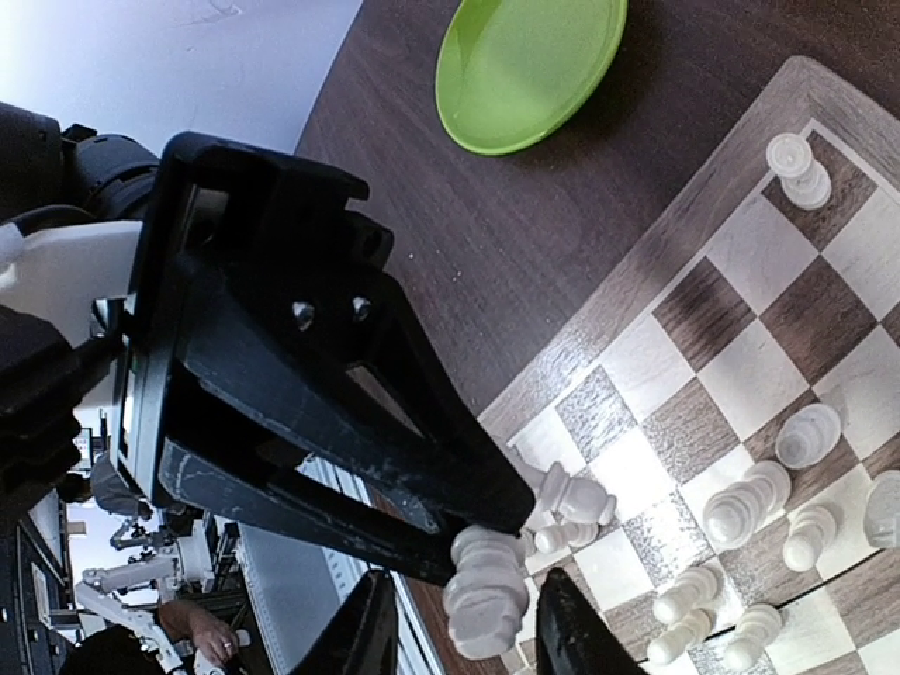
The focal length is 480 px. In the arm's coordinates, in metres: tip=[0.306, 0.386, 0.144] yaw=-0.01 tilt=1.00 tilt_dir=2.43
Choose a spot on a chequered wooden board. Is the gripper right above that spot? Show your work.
Chequered wooden board: pixel (779, 319)
Going straight down, the gripper lands at: (675, 505)
Offset right in the picture: about 0.043 m
Offset up in the picture: about 0.063 m
Picture right, in the arm's axes = (cos(yaw), sin(yaw)) = (cos(-0.01), sin(-0.01)) = (1.000, -0.010)
Picture up, in the arm's axes = (-sin(yaw), cos(yaw)) = (0.010, 1.000)
Move = offset right * picture right + offset up * picture up = 0.043 * (1.000, -0.010) + 0.063 * (0.010, 1.000) = (0.044, 0.063) m
Goal = tip + move = (0.306, 0.386) + (0.044, 0.063) = (0.350, 0.449) m
Length of the move = sqrt(0.044^2 + 0.063^2) = 0.077 m
Lined up (within 0.02 m)? 0.077 >= 0.02, so no
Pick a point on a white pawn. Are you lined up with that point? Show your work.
White pawn: pixel (813, 528)
Going straight down, the gripper lands at: (675, 505)
Offset right in the picture: about 0.054 m
Offset up in the picture: about -0.001 m
Picture right, in the arm's axes = (cos(yaw), sin(yaw)) = (cos(-0.01), sin(-0.01)) = (1.000, -0.010)
Picture up, in the arm's axes = (-sin(yaw), cos(yaw)) = (0.010, 1.000)
Move = offset right * picture right + offset up * picture up = 0.054 * (1.000, -0.010) + (-0.001) * (0.010, 1.000) = (0.054, -0.002) m
Goal = tip + move = (0.306, 0.386) + (0.054, -0.002) = (0.360, 0.384) m
Length of the move = sqrt(0.054^2 + (-0.002)^2) = 0.054 m
Lined up (within 0.02 m)? 0.054 >= 0.02, so no
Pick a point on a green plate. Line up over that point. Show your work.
Green plate: pixel (521, 63)
Going straight down, the gripper lands at: (675, 505)
Offset right in the picture: about -0.070 m
Offset up in the picture: about 0.236 m
Picture right, in the arm's axes = (cos(yaw), sin(yaw)) = (cos(-0.01), sin(-0.01)) = (1.000, -0.010)
Picture up, in the arm's axes = (-sin(yaw), cos(yaw)) = (0.010, 1.000)
Move = offset right * picture right + offset up * picture up = -0.070 * (1.000, -0.010) + 0.236 * (0.010, 1.000) = (-0.068, 0.237) m
Goal = tip + move = (0.306, 0.386) + (-0.068, 0.237) = (0.238, 0.623) m
Length of the move = sqrt((-0.068)^2 + 0.237^2) = 0.247 m
Lined up before the move (within 0.02 m)? 0.247 >= 0.02, so no
